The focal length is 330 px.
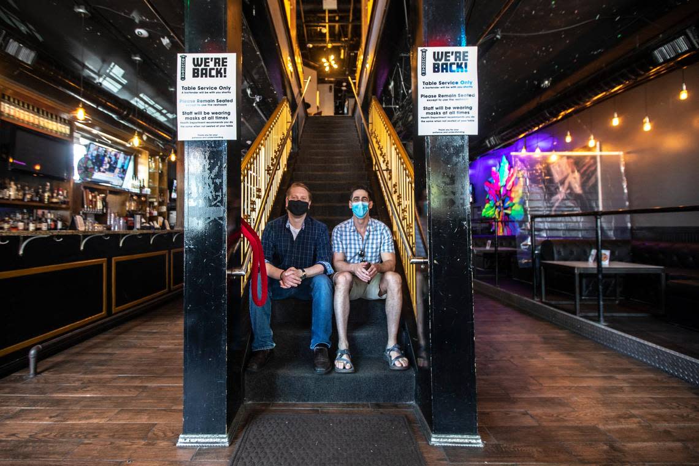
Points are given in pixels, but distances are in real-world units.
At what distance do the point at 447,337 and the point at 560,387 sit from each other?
1.20 metres

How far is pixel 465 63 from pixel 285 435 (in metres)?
2.26

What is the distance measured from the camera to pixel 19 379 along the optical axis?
2447 millimetres

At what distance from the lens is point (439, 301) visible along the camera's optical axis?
177 centimetres

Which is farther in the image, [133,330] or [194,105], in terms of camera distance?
[133,330]

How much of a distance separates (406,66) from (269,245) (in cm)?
540

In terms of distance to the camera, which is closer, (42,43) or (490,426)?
(490,426)

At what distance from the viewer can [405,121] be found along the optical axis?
658cm

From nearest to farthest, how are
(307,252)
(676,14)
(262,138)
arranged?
1. (307,252)
2. (262,138)
3. (676,14)

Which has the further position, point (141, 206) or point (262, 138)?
point (141, 206)

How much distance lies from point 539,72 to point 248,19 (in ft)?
17.9

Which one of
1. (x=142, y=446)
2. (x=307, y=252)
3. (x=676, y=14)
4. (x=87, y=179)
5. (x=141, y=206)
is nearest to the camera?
(x=142, y=446)

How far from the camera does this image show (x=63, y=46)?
4.85 metres

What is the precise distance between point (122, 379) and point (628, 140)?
910 cm

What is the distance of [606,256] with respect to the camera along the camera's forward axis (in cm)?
373

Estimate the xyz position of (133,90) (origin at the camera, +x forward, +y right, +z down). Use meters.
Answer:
(6.51, -4.33, -2.85)

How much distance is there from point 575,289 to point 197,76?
4140 mm

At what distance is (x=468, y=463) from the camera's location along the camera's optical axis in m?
1.57

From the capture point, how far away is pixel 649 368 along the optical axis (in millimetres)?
2582

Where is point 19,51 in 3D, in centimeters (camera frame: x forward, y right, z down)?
(407, -413, -227)

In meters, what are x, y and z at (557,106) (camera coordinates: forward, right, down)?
(6.28, 4.01, -2.44)

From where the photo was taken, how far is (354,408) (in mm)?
2047

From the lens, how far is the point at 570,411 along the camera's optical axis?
1.99m
